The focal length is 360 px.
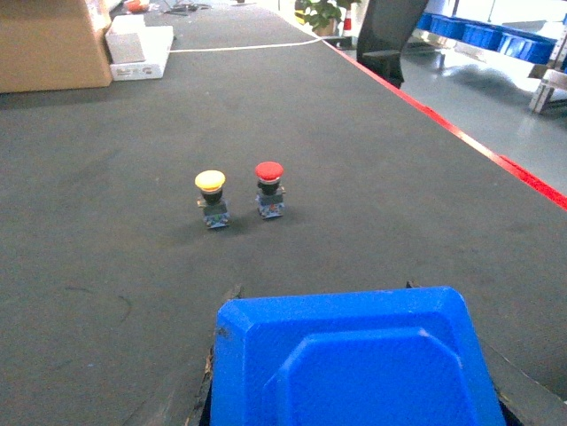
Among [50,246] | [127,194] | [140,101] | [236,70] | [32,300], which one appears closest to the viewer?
[32,300]

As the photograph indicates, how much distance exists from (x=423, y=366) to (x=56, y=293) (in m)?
0.477

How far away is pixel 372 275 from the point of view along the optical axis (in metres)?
0.450

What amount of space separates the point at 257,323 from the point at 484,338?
39.7cm

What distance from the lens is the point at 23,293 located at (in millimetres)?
425

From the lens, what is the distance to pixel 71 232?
0.514 m

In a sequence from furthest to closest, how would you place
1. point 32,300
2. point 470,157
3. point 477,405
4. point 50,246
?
point 470,157
point 50,246
point 32,300
point 477,405

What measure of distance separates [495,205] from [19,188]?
0.789 m

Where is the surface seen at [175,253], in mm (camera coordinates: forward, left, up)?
(479, 155, -43)

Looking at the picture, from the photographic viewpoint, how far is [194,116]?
849 mm

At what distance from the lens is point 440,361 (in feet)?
0.206

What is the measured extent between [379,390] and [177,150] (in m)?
0.714

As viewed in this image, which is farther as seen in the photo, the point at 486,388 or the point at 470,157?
the point at 470,157

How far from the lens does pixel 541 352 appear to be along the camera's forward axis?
37.2 cm

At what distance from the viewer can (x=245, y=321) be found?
6.5cm

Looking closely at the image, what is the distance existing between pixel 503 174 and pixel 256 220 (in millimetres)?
462

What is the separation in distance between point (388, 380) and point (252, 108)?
0.887 meters

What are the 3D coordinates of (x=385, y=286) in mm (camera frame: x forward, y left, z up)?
(437, -114, -79)

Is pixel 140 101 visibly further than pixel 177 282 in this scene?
Yes

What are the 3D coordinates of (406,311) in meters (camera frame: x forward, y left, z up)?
(0.067, -0.022, -0.017)

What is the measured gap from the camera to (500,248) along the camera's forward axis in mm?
490

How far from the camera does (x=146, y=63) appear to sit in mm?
1033
